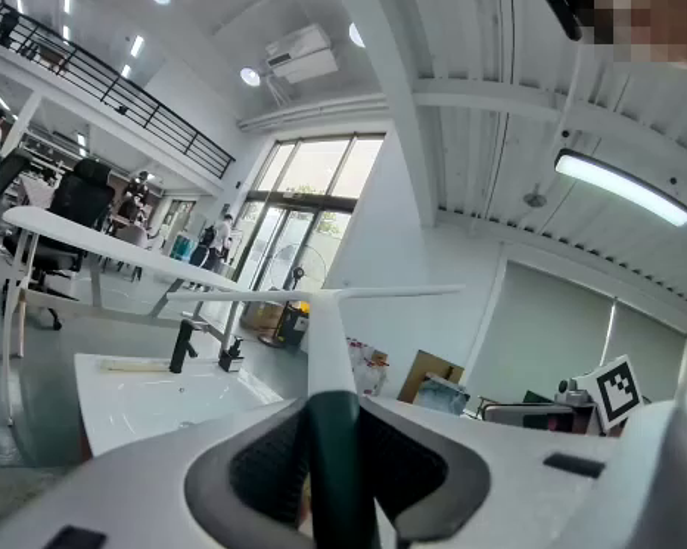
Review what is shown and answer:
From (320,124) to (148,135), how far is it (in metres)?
3.989

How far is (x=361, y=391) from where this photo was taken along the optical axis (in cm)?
215.1

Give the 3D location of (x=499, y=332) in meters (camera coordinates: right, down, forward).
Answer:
(1.949, 0.697, 2.430)

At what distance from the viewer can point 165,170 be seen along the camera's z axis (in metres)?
4.506

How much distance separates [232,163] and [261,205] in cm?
217.2

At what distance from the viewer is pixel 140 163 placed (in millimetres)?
4204

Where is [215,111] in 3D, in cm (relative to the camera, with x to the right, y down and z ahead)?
(-337.0, -452.5, 479.3)

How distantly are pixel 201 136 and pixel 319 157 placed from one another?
3.300 metres

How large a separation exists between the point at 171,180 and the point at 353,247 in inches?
228.03

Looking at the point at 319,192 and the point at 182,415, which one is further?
the point at 319,192

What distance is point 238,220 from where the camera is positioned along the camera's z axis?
5385 mm

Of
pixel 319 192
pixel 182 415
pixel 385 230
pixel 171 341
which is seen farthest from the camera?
pixel 319 192

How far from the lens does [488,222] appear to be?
2.706 meters

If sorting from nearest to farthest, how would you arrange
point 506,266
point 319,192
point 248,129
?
point 506,266
point 319,192
point 248,129

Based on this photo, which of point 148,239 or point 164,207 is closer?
point 148,239

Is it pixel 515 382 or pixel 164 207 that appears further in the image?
pixel 164 207

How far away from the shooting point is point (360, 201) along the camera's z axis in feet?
12.206

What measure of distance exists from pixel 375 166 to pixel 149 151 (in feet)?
16.530

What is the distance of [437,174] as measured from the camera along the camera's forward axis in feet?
7.517

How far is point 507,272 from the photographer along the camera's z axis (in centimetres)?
257.5

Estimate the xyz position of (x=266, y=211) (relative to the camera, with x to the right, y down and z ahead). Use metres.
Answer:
(-1.832, -1.523, 5.055)

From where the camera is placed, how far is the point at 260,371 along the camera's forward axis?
193.4 centimetres

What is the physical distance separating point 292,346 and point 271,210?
3297 millimetres
